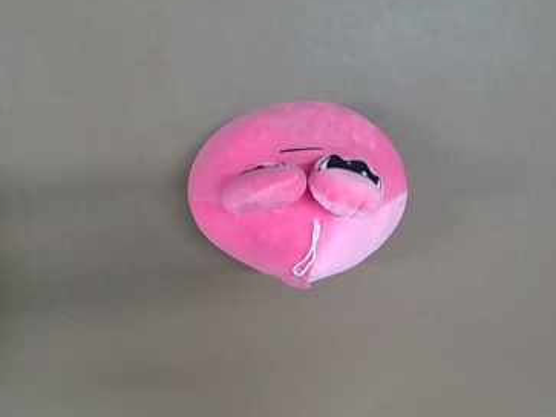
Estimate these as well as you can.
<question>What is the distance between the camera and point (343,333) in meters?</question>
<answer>0.624</answer>
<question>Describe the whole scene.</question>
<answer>A round pink plush toy lies on a plain grey surface. It has two padded pink lobes with some black and white patterning, a short dark line, and a thin white loop of cord. Nothing else is visible around it.</answer>
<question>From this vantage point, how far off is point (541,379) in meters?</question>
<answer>0.627</answer>
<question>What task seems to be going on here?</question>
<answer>The camera seems to be viewing a single soft item from above, perhaps before picking it up, but no action is visible.</answer>
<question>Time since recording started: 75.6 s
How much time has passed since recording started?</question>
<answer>75.6 s have passed since recording started.</answer>
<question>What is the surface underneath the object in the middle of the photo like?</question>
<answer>The object is resting on a plain grey surface.</answer>
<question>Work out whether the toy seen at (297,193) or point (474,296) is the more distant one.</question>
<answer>point (474,296)</answer>
